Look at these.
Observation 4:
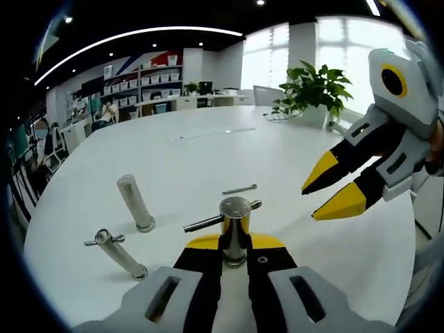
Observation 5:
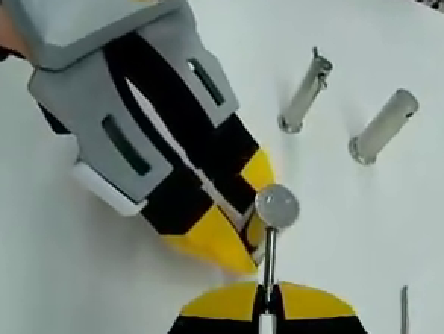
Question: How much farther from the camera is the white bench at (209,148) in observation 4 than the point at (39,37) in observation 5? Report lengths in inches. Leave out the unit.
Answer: 10

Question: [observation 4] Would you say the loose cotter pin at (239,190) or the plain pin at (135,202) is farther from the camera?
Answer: loose cotter pin

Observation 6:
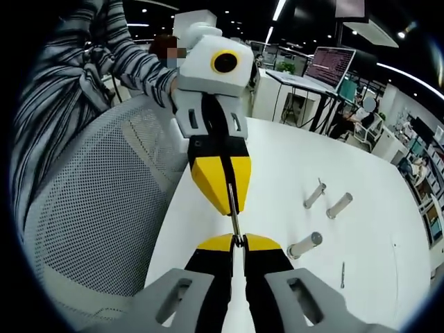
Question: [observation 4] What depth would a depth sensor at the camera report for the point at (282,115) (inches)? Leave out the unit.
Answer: 31

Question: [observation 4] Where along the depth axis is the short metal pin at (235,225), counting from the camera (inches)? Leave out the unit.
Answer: 3

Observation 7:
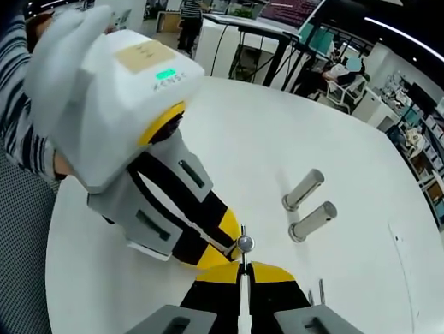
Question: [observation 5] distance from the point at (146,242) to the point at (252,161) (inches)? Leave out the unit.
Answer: 3

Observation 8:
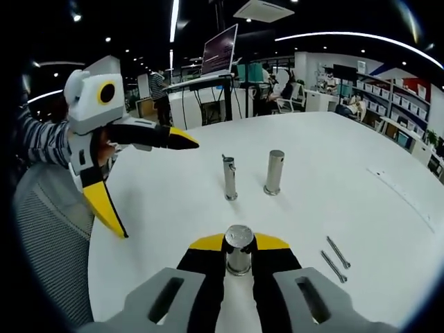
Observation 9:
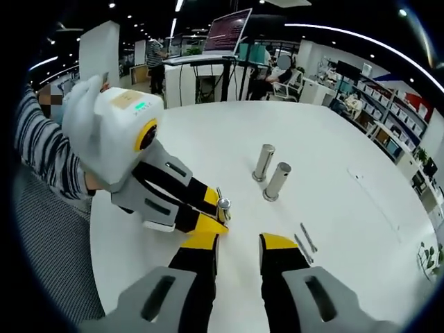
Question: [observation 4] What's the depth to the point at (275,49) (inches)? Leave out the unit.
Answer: 95

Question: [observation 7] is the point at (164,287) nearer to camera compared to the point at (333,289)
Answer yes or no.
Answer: yes

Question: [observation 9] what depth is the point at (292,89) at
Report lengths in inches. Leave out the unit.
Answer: 115

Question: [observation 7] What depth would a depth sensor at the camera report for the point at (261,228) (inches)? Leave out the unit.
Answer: 8

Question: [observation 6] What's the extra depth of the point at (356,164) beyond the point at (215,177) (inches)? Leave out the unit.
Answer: 12

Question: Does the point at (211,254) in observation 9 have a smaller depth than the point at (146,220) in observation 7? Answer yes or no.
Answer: yes

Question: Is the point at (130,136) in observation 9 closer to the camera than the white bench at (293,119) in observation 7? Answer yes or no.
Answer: yes

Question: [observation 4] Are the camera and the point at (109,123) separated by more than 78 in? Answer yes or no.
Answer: yes

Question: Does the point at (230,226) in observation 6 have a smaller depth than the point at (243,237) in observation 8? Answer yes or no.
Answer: no

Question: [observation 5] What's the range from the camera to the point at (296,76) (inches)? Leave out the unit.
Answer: 10

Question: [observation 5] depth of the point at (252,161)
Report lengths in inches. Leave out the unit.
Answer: 6

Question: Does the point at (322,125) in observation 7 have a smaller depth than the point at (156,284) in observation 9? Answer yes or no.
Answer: no

